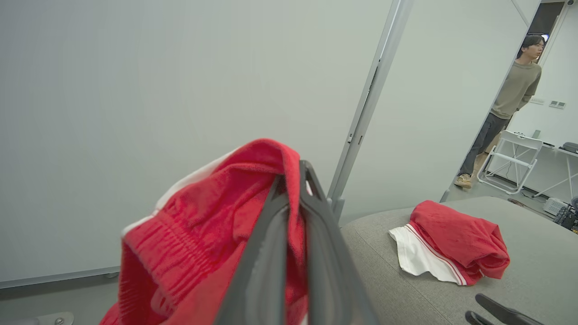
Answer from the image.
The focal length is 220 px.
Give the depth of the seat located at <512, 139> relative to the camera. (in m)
2.701

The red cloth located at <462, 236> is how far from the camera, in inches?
16.5

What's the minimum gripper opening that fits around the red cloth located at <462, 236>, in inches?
4.2

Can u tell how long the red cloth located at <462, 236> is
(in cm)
21.7

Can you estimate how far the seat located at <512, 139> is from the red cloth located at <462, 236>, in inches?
133.9

